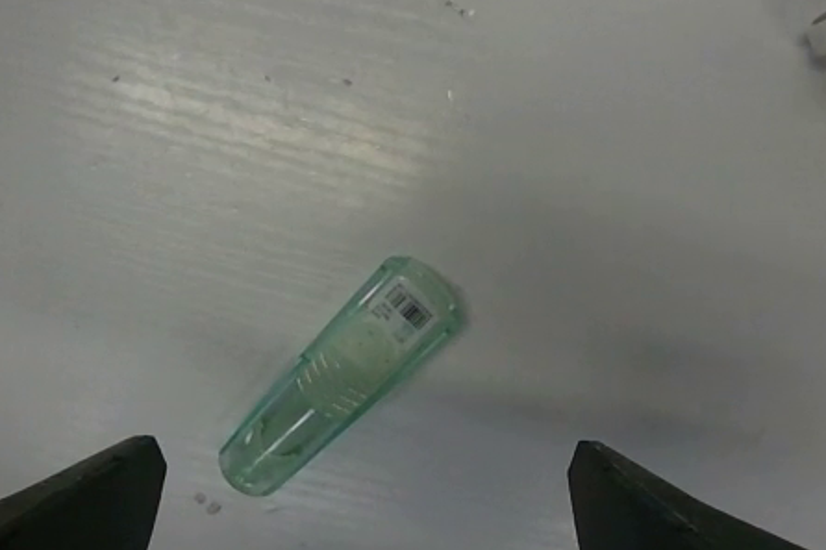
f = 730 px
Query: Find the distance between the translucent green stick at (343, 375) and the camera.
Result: 20.1 cm
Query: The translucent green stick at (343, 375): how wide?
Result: 2.4 cm
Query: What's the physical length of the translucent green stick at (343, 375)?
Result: 8.6 cm
